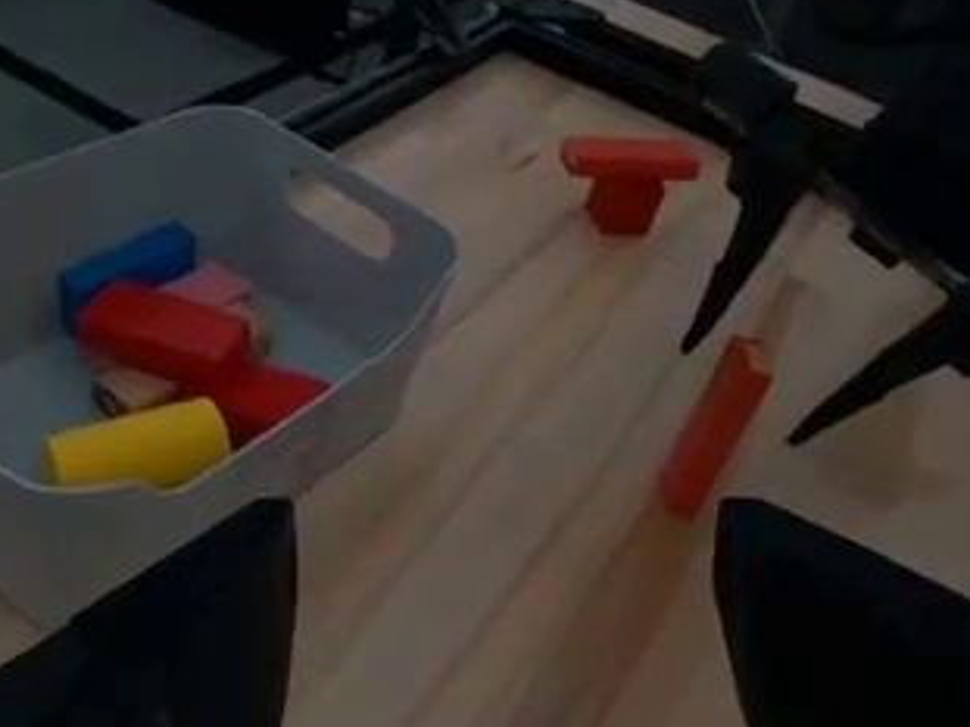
width across the red block at pixel [176, 338]: 3.1 cm.
the red block at pixel [176, 338] actual length: 6.8 cm.
estimated depth of the red bar at pixel [737, 388]: 37.6 cm.
